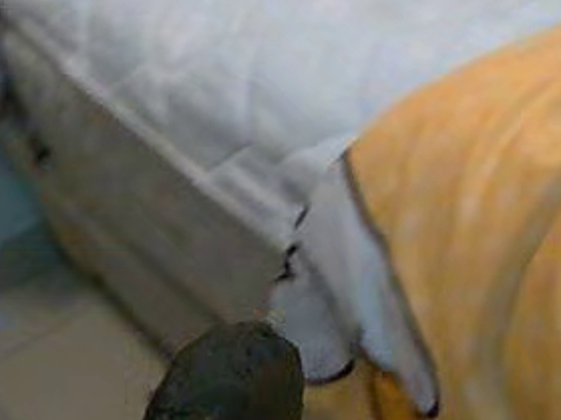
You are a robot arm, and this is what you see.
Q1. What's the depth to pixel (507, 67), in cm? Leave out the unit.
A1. 50.4

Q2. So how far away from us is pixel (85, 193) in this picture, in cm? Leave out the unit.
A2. 113.4

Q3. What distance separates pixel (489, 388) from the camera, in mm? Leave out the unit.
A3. 426

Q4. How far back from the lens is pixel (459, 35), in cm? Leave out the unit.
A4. 58.4

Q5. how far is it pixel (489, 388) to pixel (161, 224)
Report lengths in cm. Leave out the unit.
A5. 54.0

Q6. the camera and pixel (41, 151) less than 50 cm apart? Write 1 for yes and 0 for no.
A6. 0

